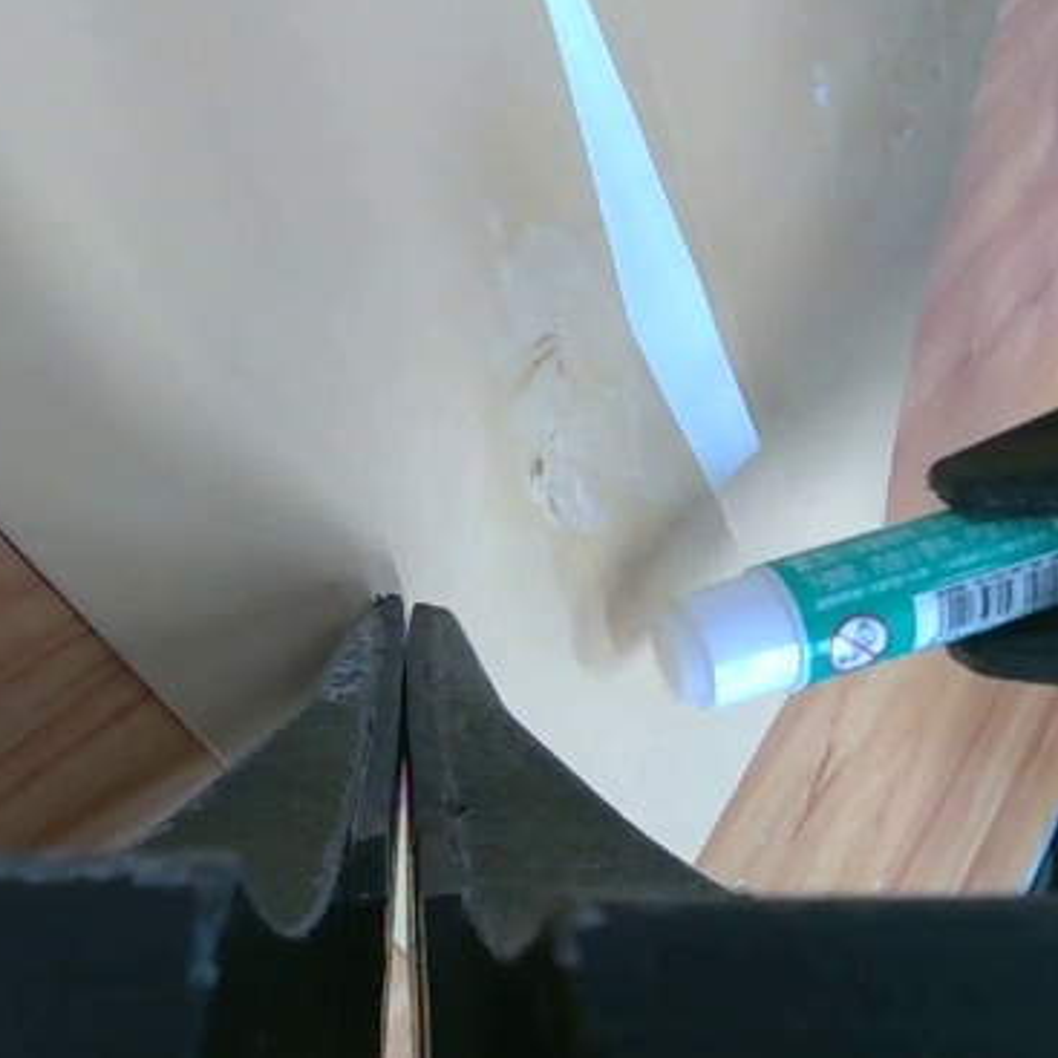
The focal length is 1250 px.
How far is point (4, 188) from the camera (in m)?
0.106
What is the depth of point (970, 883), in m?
0.410
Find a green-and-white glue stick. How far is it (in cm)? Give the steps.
Pixel: (947, 575)
Edge pixels: (888, 528), (925, 646)
Size in pixels = sqrt((925 - 888)**2 + (646 - 528)**2) = 124 px
True size ~ 1.8 cm
Depth = focal length * true size / size in pixels = 1250 * 1.8 / 124 = 18.1 cm
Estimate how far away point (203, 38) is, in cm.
11.8
